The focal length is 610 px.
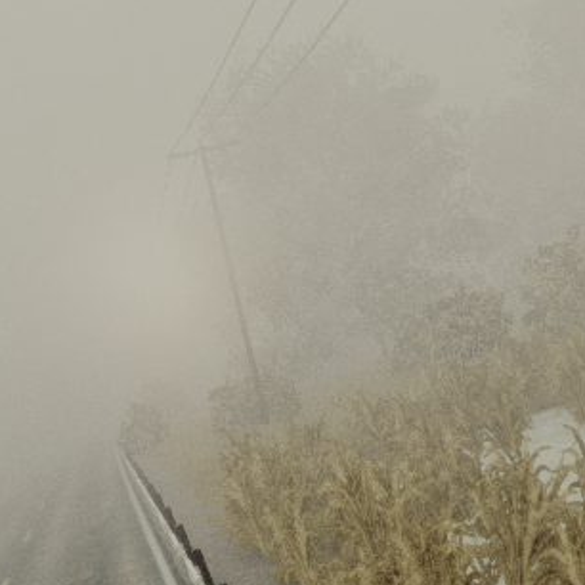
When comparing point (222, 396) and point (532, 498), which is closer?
point (532, 498)

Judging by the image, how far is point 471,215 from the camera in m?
31.4

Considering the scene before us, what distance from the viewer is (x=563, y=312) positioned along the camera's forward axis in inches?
829

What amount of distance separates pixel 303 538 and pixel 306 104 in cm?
2590

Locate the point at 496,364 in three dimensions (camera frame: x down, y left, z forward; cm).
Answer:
(202, -526, 1666)

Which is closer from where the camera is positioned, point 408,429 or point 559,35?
point 408,429

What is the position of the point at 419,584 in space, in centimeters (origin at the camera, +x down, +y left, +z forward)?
(290, -126, 582)

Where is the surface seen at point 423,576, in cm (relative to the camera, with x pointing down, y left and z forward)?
(273, -126, 564)

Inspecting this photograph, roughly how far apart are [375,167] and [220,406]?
14785 millimetres

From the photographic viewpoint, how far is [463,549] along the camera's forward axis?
5.73 m

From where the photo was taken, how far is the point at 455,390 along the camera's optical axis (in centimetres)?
1420

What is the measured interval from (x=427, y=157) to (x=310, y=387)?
43.0 feet

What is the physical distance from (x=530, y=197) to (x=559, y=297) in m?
20.0

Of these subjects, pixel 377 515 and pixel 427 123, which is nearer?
pixel 377 515

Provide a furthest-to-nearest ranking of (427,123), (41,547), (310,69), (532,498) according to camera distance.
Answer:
(427,123), (310,69), (41,547), (532,498)

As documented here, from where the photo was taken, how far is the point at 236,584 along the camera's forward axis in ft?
31.5

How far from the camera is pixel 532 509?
6817 millimetres

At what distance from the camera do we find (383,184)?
32.3 m

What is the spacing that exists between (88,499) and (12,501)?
10114 mm

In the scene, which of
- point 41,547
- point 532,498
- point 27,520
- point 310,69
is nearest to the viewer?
point 532,498

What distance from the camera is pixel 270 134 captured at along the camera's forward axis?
3319 centimetres
